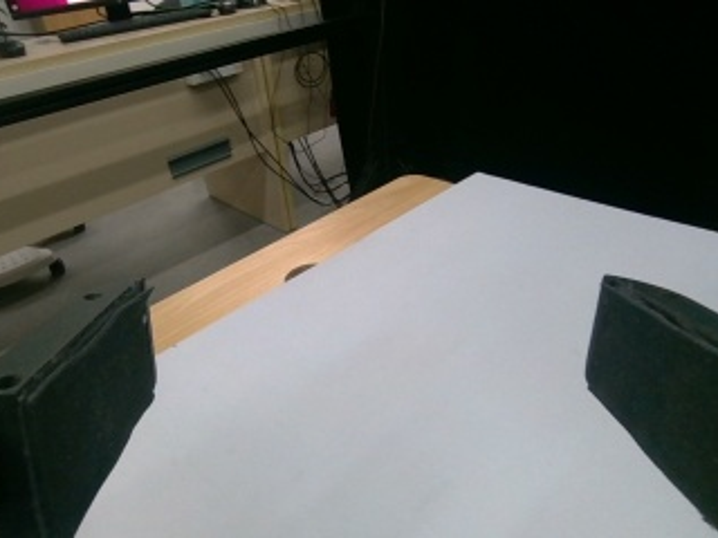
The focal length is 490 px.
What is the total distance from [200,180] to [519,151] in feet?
4.85

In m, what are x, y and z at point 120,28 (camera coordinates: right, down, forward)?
(-0.694, -0.702, 1.350)

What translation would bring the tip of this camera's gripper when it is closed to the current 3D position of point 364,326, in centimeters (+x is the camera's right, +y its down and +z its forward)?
(0.4, 3.6, 26.2)

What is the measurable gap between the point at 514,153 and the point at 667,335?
4.838 feet

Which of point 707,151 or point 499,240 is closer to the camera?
point 499,240

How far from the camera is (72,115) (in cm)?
116.2

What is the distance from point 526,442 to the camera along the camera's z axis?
282 mm

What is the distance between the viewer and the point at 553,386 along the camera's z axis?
1.034ft

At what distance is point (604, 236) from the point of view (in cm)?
45.2

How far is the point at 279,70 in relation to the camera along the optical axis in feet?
5.09

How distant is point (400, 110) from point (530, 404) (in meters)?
1.28

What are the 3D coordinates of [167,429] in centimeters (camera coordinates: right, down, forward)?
(-12.4, 10.3, 30.3)

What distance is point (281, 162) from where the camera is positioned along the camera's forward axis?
1.69 metres

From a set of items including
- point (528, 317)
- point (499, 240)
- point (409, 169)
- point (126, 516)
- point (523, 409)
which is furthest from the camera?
point (409, 169)

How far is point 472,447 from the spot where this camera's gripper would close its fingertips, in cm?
20.2

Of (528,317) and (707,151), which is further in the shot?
(707,151)

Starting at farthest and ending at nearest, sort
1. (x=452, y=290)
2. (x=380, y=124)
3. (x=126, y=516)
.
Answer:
(x=380, y=124) → (x=452, y=290) → (x=126, y=516)

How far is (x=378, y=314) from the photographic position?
0.39 m

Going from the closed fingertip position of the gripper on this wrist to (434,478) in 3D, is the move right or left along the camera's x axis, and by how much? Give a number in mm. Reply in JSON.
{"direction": "right", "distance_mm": 40}

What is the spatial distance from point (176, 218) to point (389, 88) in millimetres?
1060

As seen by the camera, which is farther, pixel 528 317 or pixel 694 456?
pixel 528 317

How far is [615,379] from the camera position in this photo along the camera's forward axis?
0.09 metres

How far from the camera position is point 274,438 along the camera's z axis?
29.4 cm

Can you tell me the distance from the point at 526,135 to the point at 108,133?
1.14m

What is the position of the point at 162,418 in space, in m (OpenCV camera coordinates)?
(-0.130, 0.099, 0.311)

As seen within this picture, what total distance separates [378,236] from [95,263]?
1.59 m

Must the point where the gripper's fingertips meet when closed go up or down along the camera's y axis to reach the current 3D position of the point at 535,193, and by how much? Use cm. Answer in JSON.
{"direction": "up", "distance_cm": 8.7}
